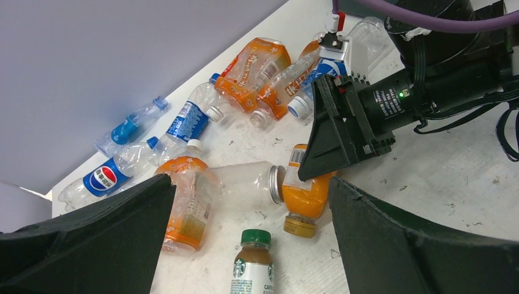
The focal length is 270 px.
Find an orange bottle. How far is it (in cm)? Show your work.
Pixel: (262, 59)
Edges: (232, 99), (277, 41)
Apparent size = √((277 − 232)² + (99 − 41)²) = 73 px
Physical size ≈ 14.5 cm
Depth = focal length × physical size / apparent size = 270 × 14.5 / 73 = 53.6 cm
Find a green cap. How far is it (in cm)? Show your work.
Pixel: (253, 235)
Edges: (242, 235), (270, 237)
Apparent size = √((270 − 242)² + (237 − 235)²) = 28 px
Physical size ≈ 3.8 cm
Depth = focal length × physical size / apparent size = 270 × 3.8 / 28 = 36.6 cm
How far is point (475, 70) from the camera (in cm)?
21.2
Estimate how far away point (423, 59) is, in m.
0.217
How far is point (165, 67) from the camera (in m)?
0.646
